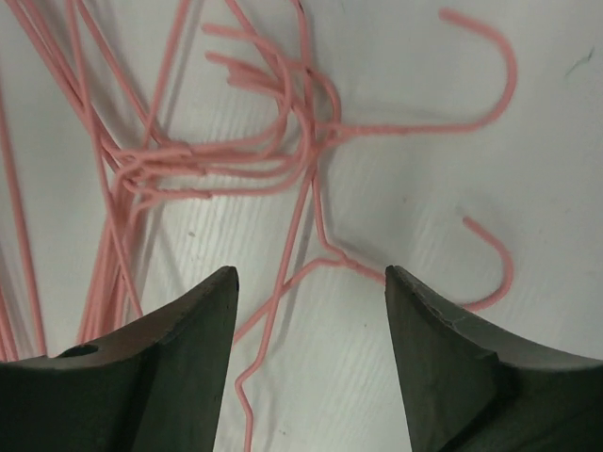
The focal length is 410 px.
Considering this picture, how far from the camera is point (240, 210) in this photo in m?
0.244

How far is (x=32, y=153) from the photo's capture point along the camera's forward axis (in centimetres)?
25.7

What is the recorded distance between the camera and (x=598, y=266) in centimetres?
22.0

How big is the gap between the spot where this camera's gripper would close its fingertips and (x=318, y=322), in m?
0.108

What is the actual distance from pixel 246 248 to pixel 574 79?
0.202 metres

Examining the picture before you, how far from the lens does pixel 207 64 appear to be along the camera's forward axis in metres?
0.233

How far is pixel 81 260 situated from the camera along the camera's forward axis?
0.264 meters

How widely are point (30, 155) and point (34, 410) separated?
25.8 centimetres

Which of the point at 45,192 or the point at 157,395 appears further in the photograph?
the point at 45,192

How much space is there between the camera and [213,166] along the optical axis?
241mm

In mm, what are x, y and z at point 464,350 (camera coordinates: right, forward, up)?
(30, 74, -23)

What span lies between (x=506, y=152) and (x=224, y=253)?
0.171 metres

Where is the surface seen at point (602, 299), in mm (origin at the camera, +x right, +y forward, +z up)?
(171, 223, -42)

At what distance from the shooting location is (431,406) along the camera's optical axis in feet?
0.301

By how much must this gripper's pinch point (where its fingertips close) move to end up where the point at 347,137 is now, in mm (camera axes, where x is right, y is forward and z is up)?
(22, 79, 67)

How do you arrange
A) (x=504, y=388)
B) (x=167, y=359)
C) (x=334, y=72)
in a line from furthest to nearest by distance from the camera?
1. (x=334, y=72)
2. (x=167, y=359)
3. (x=504, y=388)

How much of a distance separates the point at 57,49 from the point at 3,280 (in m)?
0.153

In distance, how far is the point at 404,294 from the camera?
0.395 ft

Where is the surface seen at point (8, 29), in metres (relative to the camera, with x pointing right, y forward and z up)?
(-0.173, 0.246, 0.117)

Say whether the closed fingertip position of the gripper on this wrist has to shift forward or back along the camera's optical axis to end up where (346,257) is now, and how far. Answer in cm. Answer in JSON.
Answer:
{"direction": "forward", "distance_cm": 8.9}

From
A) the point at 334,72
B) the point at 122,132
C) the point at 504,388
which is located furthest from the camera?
the point at 122,132

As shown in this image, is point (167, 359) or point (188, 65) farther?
point (188, 65)

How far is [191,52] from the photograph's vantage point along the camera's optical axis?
0.233m

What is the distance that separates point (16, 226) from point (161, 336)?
0.237 m

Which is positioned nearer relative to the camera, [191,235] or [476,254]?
[476,254]

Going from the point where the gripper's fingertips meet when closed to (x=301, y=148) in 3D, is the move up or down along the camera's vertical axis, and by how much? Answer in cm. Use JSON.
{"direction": "up", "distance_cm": 6.1}

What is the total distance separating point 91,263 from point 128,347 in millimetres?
212
